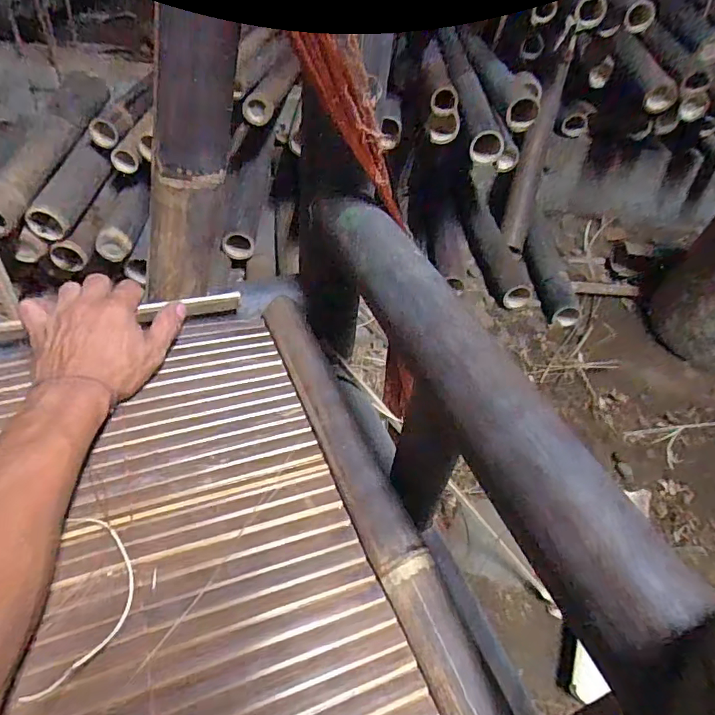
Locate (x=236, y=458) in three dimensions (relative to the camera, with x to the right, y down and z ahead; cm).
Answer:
(-9.3, 7.7, 38.4)

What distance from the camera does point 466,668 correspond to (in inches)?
11.36

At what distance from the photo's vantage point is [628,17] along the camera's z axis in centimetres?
102.2

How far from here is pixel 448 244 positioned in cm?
109.8

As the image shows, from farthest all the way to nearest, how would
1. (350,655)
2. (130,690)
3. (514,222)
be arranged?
1. (514,222)
2. (350,655)
3. (130,690)

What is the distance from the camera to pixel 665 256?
103.9 cm

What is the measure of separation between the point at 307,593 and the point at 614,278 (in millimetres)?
1120

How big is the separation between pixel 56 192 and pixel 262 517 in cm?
71.9

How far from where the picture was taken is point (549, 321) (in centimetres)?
105.7

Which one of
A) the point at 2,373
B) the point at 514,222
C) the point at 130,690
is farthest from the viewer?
the point at 514,222

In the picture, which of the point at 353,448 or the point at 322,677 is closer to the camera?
the point at 322,677

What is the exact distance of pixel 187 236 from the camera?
417 mm

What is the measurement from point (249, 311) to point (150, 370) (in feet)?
0.406

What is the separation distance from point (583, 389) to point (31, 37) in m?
1.480

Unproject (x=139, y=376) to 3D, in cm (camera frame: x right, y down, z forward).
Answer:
(-17.5, 1.5, 40.2)

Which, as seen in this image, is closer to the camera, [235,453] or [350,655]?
[350,655]

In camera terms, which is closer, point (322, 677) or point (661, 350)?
point (322, 677)

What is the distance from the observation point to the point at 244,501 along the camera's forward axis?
35.6 centimetres

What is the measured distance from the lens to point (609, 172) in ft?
4.515

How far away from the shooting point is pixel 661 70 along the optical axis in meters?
1.195

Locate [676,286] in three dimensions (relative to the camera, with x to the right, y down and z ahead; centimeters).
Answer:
(63.0, -14.1, 98.8)

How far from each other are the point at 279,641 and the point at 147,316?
0.286m

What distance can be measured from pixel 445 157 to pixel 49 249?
0.763 metres
